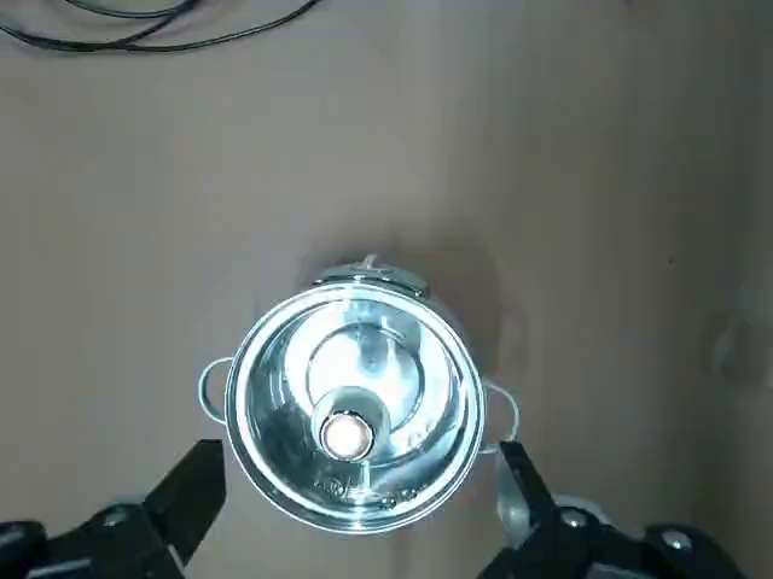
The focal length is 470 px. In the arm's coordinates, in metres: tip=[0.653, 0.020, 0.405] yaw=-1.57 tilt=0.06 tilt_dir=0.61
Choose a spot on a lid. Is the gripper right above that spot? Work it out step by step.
Lid: pixel (355, 410)
Going straight down, the gripper lands at: (395, 324)
Gap right in the image ~ -0.032 m
Gap up in the image ~ -0.069 m
Image right, in the arm's axes = (cos(yaw), sin(yaw)) = (cos(-1.57), sin(-1.57)) = (0.001, -1.000)
Image up, in the arm's axes = (-sin(yaw), cos(yaw)) = (1.000, 0.001)
Move = gap right * image right + gap up * image up = -0.032 * (0.001, -1.000) + (-0.069) * (1.000, 0.001) = (-0.069, 0.032) m
New position = tip + move = (0.653, 0.020) + (-0.069, 0.032) = (0.584, 0.052) m
Length of the move = sqrt((-0.069)**2 + 0.032**2) = 0.076 m
Lined up (within 0.02 m)? 0.076 >= 0.02, so no
